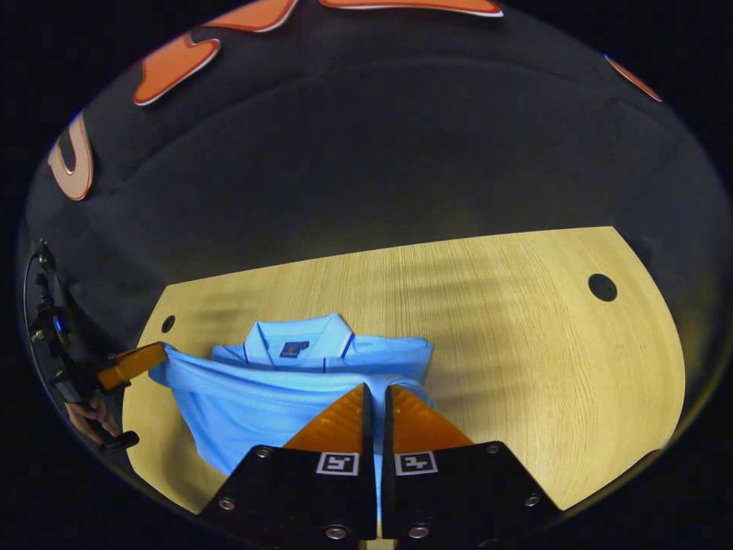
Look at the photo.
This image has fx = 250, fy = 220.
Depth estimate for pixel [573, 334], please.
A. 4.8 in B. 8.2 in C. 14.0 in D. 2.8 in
B. 8.2 in
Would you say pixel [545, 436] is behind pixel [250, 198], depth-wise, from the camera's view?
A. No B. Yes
A. No
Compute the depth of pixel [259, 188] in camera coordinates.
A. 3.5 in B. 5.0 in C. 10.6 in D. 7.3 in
C. 10.6 in
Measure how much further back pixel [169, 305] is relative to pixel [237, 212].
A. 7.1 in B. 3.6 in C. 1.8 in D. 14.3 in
A. 7.1 in
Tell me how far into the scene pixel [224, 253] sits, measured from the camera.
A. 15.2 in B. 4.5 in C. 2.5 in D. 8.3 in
A. 15.2 in
